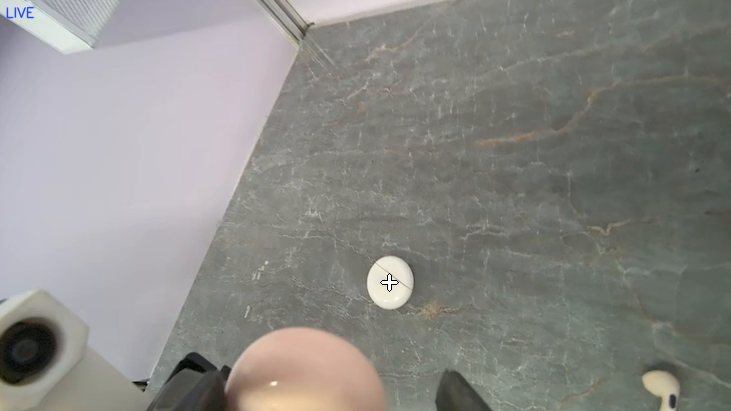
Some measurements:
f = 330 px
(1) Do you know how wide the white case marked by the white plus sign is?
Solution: 4.8 centimetres
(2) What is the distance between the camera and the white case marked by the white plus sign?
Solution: 33.5 centimetres
